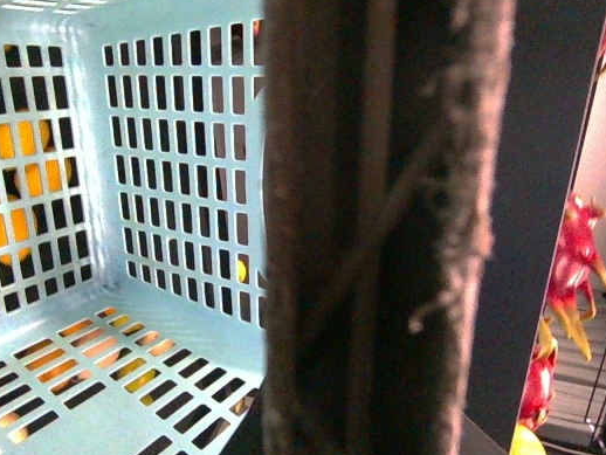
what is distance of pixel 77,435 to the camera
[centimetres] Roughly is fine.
From the viewpoint of this photo, pixel 77,435 is 25 centimetres away.

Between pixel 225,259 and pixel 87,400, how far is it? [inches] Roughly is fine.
Pixel 87,400 and pixel 225,259 are 5 inches apart.

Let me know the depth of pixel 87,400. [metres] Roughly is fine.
Pixel 87,400 has a depth from the camera of 0.27 metres.

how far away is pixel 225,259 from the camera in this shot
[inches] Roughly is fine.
Pixel 225,259 sits 12 inches from the camera.

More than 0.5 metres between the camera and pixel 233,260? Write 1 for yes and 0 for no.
0

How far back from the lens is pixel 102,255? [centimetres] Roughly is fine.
The camera sees pixel 102,255 at a depth of 35 centimetres.

